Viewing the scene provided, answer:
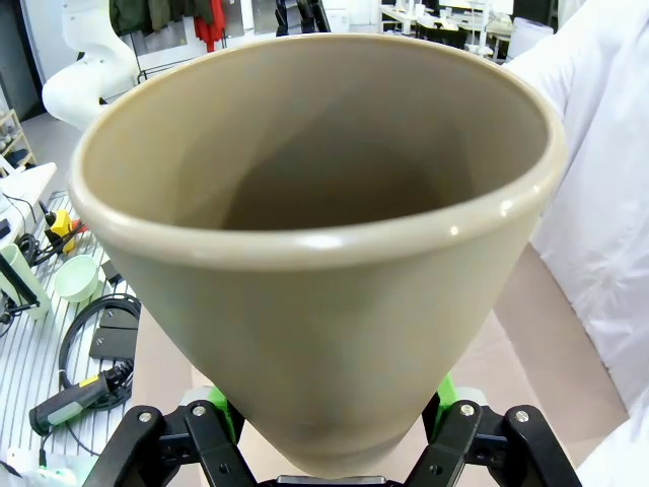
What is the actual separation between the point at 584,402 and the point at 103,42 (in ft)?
3.411

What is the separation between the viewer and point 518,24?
2.208m

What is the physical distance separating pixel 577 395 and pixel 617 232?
198mm

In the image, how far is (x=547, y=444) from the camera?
7.2 cm

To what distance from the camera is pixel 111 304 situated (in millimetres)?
628

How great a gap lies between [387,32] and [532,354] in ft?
10.987

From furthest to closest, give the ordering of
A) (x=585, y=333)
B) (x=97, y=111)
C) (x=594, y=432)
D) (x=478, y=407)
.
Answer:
(x=97, y=111) → (x=585, y=333) → (x=594, y=432) → (x=478, y=407)

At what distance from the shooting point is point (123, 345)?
0.567m

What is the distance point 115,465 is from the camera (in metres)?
0.067

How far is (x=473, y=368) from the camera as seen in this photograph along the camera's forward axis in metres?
0.381

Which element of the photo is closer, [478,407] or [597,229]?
[478,407]

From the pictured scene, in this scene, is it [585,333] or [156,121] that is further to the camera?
[585,333]

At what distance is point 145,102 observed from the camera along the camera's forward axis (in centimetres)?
7.6

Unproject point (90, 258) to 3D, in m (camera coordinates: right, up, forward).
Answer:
(-0.506, -0.013, 0.669)

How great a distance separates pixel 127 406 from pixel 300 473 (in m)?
0.366

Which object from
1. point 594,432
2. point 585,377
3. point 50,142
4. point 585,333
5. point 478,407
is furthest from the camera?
point 50,142

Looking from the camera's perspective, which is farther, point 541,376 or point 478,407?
point 541,376

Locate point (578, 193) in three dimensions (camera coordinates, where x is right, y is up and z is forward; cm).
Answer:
(31.8, 7.5, 39.2)

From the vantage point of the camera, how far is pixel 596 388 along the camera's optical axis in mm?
351

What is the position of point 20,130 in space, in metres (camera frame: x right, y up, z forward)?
(-2.826, 1.113, 2.378)

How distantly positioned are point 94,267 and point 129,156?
0.724 metres

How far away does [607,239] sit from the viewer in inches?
13.81
